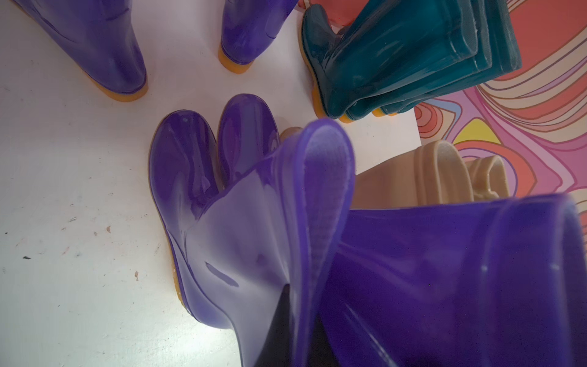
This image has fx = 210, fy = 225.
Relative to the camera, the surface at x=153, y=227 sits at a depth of 27.6 cm.
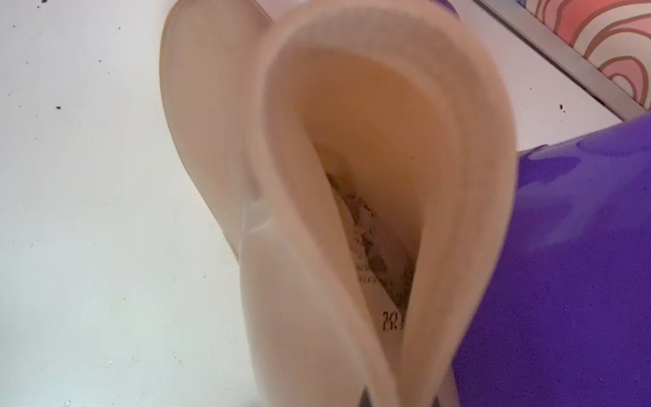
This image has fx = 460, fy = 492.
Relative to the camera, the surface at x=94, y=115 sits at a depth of 30.3 cm.
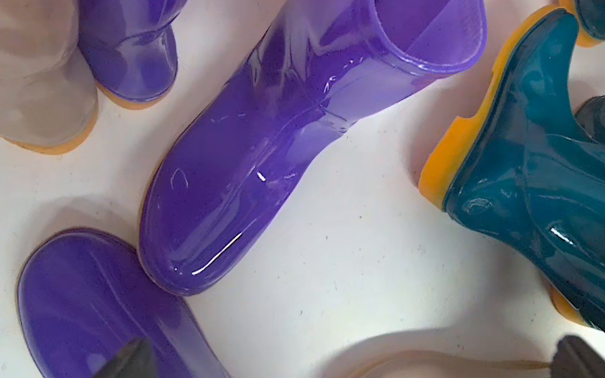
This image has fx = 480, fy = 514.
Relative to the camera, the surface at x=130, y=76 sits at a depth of 33.5 cm.
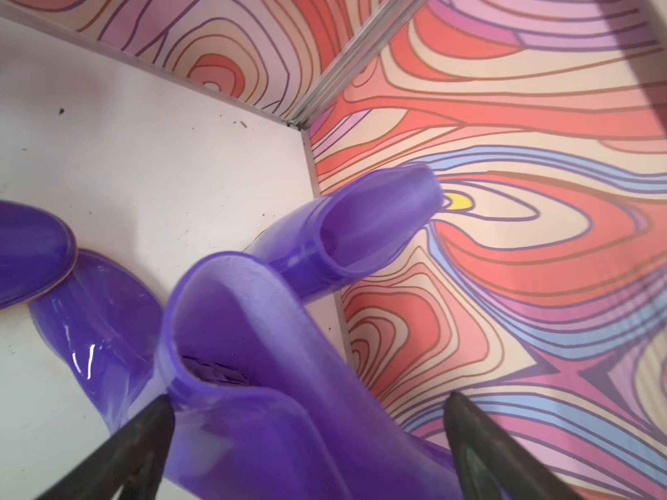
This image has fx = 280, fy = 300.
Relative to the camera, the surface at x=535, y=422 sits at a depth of 34.8 cm.
